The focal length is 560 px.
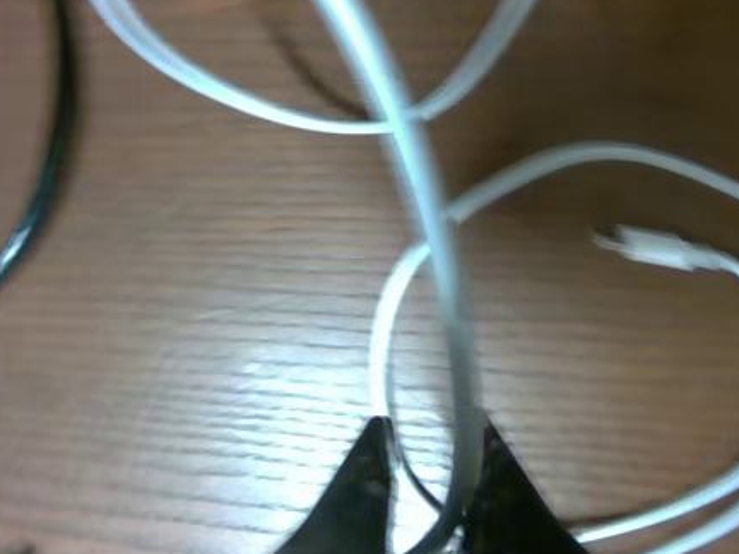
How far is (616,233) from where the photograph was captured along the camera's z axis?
0.478 ft

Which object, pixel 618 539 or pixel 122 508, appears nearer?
pixel 618 539

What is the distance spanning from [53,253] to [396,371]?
10.8cm

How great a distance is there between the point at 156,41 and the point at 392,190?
0.254ft

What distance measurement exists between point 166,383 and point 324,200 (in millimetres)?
74

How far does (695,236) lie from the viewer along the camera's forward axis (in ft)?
0.468

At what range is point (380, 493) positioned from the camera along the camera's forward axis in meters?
0.070

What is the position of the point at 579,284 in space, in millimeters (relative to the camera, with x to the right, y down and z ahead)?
(58, 2, 149)

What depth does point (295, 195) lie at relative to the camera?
15.8 centimetres

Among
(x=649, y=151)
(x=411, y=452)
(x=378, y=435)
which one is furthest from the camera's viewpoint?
(x=411, y=452)

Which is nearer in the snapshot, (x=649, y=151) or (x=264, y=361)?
(x=649, y=151)

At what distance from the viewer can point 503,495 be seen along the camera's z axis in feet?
0.221

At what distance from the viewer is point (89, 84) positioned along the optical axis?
6.39 inches

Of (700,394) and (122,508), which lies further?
(122,508)

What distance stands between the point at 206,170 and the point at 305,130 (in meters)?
0.031

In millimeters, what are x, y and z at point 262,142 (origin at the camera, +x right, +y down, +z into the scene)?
(-29, -38, 157)

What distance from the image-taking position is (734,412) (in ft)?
0.484

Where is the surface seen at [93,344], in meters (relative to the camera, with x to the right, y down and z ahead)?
(-0.083, 0.020, 0.175)

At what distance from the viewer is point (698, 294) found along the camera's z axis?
145 millimetres

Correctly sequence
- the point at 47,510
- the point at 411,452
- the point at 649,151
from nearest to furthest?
the point at 649,151
the point at 411,452
the point at 47,510

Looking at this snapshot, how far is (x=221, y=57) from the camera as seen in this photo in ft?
0.509

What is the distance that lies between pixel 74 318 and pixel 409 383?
10.3 centimetres

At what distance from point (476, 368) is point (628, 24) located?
10.1cm
